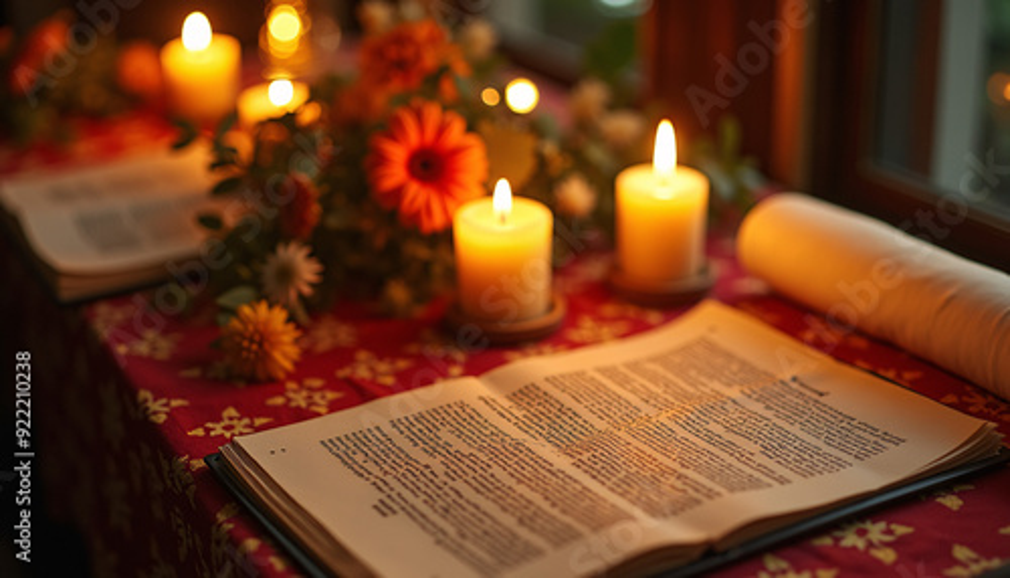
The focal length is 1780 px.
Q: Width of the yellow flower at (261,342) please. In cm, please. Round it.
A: Maybe 5 cm.
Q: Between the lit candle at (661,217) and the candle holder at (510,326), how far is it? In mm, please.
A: The distance is about 139 mm.
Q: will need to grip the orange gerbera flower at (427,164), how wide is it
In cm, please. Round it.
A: 9 cm or so.
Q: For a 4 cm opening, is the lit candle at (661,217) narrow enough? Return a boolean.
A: False
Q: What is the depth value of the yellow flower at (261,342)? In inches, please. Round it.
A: Its depth is about 47 in.
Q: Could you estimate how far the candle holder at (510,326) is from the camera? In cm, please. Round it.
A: Around 125 cm.
